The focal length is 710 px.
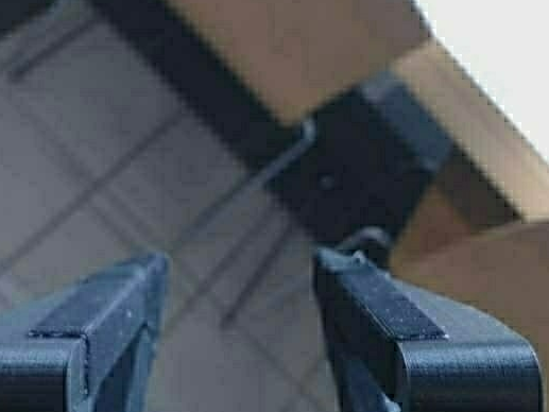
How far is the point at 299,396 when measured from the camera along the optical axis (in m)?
1.38

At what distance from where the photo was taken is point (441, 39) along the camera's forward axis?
0.79 meters

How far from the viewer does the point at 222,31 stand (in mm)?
911

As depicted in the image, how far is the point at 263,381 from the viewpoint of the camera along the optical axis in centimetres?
135.2

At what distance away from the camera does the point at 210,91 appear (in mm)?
1504

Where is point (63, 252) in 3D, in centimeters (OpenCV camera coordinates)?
(-38.0, 8.3, 125.7)

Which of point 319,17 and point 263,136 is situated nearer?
point 319,17

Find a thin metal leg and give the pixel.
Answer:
[277, 166]

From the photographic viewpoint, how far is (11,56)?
1.33 m

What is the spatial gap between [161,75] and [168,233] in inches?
13.34

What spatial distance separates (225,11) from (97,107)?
577mm

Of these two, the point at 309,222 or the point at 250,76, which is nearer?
the point at 250,76

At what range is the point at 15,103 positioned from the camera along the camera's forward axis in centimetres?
130.4

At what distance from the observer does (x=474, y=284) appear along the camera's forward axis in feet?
3.25

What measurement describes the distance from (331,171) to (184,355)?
55.8 centimetres

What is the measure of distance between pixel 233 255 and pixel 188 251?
0.09 meters

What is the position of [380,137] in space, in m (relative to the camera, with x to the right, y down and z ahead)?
(0.231, -0.149, 1.560)
